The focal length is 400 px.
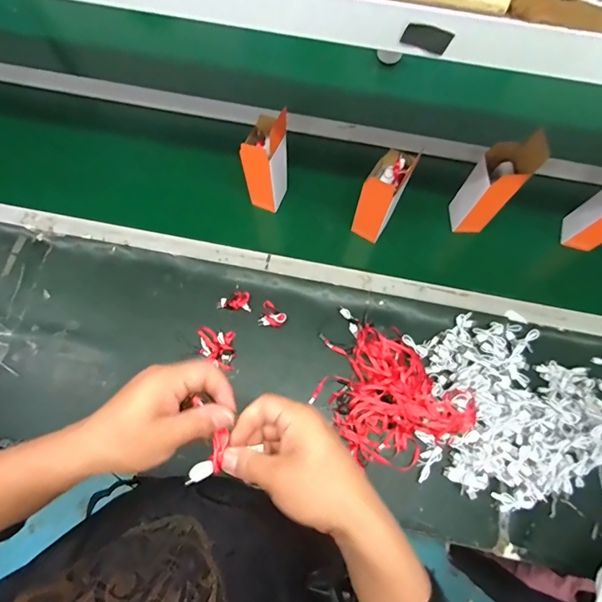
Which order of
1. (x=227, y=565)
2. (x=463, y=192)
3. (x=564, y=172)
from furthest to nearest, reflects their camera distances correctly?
(x=564, y=172), (x=463, y=192), (x=227, y=565)

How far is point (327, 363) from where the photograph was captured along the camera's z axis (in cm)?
75.5

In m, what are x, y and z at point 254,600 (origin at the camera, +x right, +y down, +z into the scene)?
(-0.038, 0.242, 0.326)

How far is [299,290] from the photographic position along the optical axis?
2.583 ft

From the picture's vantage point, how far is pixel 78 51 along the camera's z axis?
127.2 centimetres

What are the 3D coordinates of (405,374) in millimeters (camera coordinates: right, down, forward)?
(182, 129, 703)

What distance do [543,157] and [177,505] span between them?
0.695 meters

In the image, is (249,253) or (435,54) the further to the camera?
(249,253)

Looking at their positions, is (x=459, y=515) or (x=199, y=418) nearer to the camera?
(x=199, y=418)

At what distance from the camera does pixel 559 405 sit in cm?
69.6

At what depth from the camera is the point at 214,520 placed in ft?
1.209

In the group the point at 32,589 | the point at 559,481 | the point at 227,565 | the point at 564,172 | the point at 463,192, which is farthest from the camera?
the point at 564,172

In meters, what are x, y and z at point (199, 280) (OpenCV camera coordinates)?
(-0.201, -0.041, 0.801)

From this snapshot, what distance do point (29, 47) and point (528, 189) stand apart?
1.510 m

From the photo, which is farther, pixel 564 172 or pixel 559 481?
pixel 564 172

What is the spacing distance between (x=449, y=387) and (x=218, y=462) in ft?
1.692

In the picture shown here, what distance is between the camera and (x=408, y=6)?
0.305m

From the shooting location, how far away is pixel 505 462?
0.677 m

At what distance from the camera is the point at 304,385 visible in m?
0.739

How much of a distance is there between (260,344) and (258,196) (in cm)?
29.7

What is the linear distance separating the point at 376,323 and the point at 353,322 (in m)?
0.045

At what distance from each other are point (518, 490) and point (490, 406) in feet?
0.469

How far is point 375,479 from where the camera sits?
68.9 centimetres
